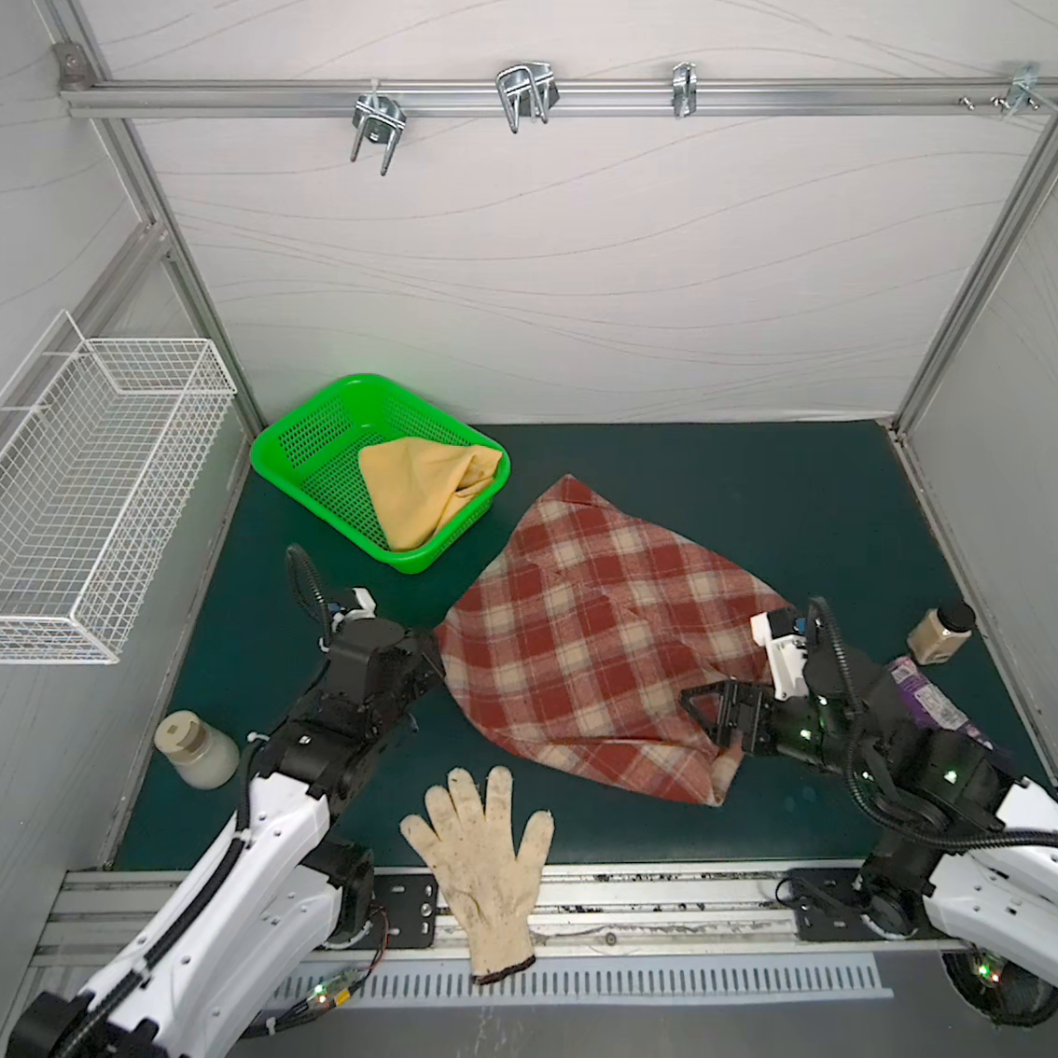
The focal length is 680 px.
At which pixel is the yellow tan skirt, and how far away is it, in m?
(421, 480), 1.075 m
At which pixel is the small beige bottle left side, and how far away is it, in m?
(187, 742), 0.764 m
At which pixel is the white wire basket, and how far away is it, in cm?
(40, 534), 69.6 cm
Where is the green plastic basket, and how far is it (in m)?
(314, 453), 1.176 m
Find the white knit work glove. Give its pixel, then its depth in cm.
(489, 876), 76.8 cm
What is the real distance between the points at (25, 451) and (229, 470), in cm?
51.4
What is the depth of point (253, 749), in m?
0.594
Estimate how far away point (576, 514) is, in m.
1.078
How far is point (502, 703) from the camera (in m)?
0.902
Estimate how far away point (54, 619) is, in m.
0.547
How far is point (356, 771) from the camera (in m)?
0.582
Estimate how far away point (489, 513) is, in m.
1.101
